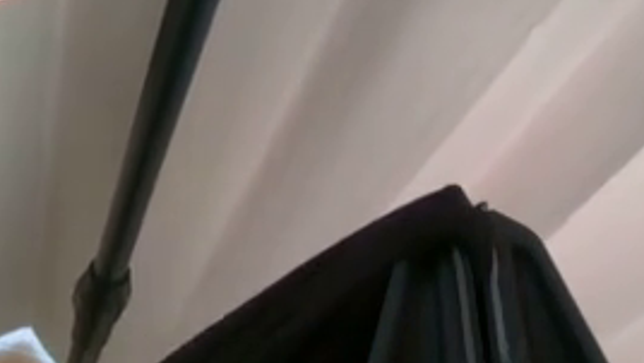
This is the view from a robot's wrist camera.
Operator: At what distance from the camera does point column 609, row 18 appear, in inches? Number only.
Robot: 23.5
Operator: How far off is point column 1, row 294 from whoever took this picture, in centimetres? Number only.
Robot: 109.0
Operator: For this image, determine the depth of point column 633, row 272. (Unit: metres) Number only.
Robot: 0.803
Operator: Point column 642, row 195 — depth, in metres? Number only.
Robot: 0.732
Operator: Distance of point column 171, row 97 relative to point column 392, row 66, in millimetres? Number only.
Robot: 357
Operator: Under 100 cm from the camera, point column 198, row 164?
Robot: yep
